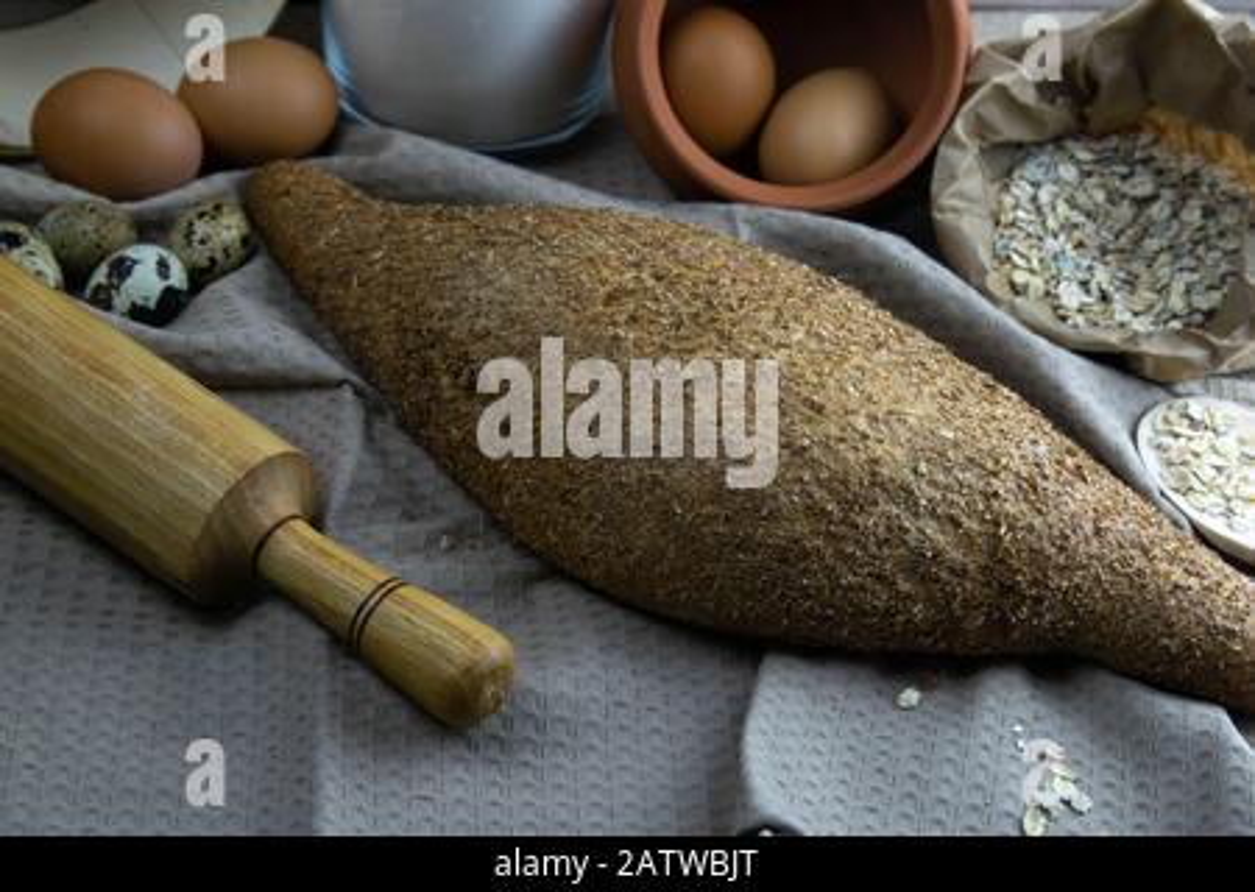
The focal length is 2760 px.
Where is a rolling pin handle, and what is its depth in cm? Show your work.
Location: (391, 625)
Endpoints: (266, 539), (503, 701)
Span in pixels = sqrt((503 - 266)^2 + (701 - 539)^2) = 287 px
Actual span: about 7.7 cm
Distance = focal length * actual span / span in pixels = 2760 * 7.7 / 287 = 74.0 cm
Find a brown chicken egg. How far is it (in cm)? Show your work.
Location: (115, 135)
Endpoints: (34, 115), (199, 157)
Span in pixels = sqrt((199 - 34)^2 + (157 - 115)^2) = 170 px
Actual span: about 5.4 cm
Distance = focal length * actual span / span in pixels = 2760 * 5.4 / 170 = 87.7 cm
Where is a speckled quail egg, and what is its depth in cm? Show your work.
Location: (140, 285)
Endpoints: (87, 282), (185, 285)
Span in pixels = sqrt((185 - 87)^2 + (285 - 282)^2) = 98 px
Actual span: about 3.0 cm
Distance = focal length * actual span / span in pixels = 2760 * 3.0 / 98 = 84.5 cm
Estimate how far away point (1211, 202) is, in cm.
88.9
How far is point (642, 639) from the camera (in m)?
0.766
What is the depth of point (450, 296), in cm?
81.8
